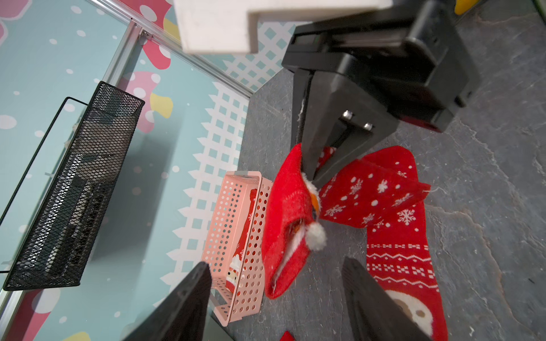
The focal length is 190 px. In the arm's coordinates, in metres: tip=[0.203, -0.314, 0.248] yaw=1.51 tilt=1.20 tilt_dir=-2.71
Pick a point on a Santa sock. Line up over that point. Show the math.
Santa sock: at (374, 195)
Spot straight below the gripper: (301, 273)
Offset right in the image ≈ 0.005 m
Offset up in the image ≈ 0.064 m
Image right, in the arm's axes = (cos(yaw), sin(yaw)) = (cos(1.51), sin(1.51)) = (0.061, 0.998)
Image up, in the arm's axes = (-sin(yaw), cos(yaw)) = (-0.998, 0.061)
Move = offset right * image right + offset up * image up = 0.005 * (0.061, 0.998) + 0.064 * (-0.998, 0.061) = (-0.064, 0.009) m
Goal = tip + move = (0.203, -0.314) + (-0.064, 0.009) = (0.139, -0.305) m
Length of the move = sqrt((-0.064)^2 + 0.009^2) = 0.065 m
Already lined up (within 0.02 m)? 0.065 >= 0.02, so no
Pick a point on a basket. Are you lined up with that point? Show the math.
Basket: at (243, 302)
Spot straight below the gripper: (301, 273)
Offset right in the image ≈ -0.326 m
Offset up in the image ≈ -0.046 m
Image right, in the arm's axes = (cos(yaw), sin(yaw)) = (cos(1.51), sin(1.51)) = (0.061, 0.998)
Image up, in the arm's axes = (-sin(yaw), cos(yaw)) = (-0.998, 0.061)
Move = offset right * image right + offset up * image up = -0.326 * (0.061, 0.998) + (-0.046) * (-0.998, 0.061) = (0.026, -0.328) m
Goal = tip + move = (0.203, -0.314) + (0.026, -0.328) = (0.229, -0.642) m
Length of the move = sqrt(0.026^2 + (-0.328)^2) = 0.329 m
Lined up (within 0.02 m)? 0.329 >= 0.02, so no
